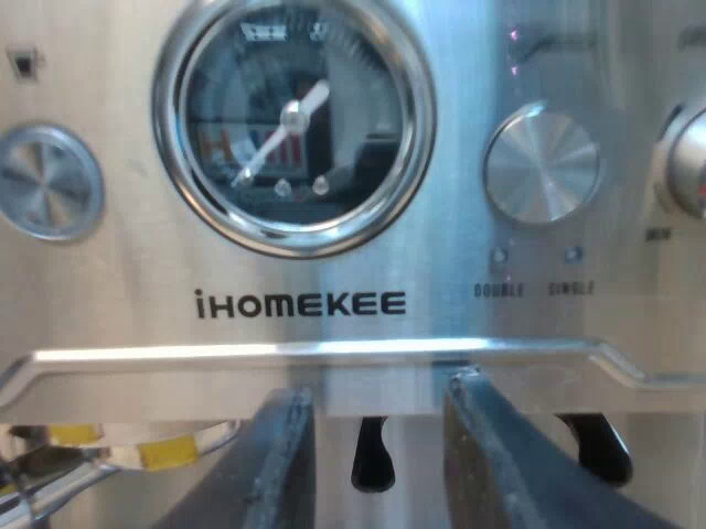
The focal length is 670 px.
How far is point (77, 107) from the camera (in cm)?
11.6
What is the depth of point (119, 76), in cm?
11.4
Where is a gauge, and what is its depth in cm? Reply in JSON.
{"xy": [292, 121], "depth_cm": 11.9}
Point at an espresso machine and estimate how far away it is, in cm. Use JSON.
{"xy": [110, 320], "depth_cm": 12.8}
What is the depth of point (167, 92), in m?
0.115
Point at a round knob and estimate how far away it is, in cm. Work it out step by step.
Position in the image: (541, 165)
Endpoints: (515, 220), (569, 116)
Span in the image = sqrt((569 - 515)**2 + (220 - 116)**2) = 117 px
Physical span ~ 2.0 cm
Distance = focal length * physical span / span in the image = 670 * 2.0 / 117 = 11.5 cm
